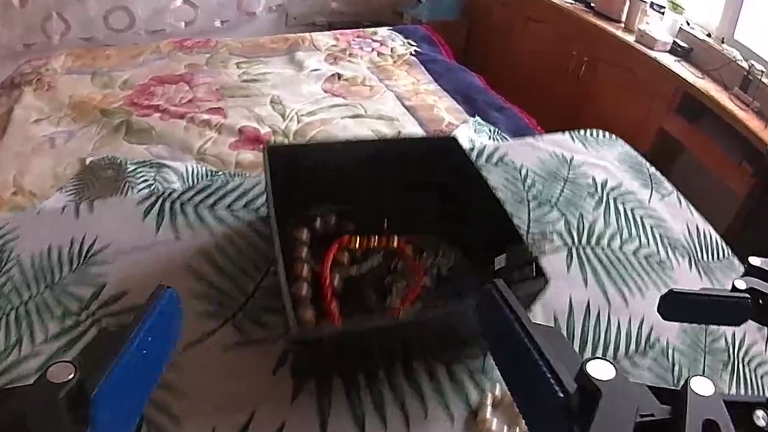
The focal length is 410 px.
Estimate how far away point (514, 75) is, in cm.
161.4
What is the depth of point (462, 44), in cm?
182.5
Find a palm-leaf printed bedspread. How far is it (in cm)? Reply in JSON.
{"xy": [108, 175], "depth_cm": 66.2}
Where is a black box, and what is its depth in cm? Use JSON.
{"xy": [421, 184], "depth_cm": 27.7}
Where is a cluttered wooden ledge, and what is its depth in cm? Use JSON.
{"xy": [554, 35], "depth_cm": 135.8}
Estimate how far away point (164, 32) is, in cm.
180.7
